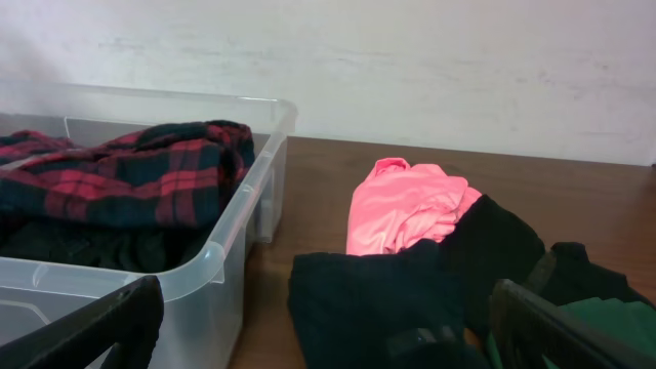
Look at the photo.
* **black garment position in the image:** <379, 297>
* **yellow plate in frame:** No
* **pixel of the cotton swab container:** Can't see any cotton swab container
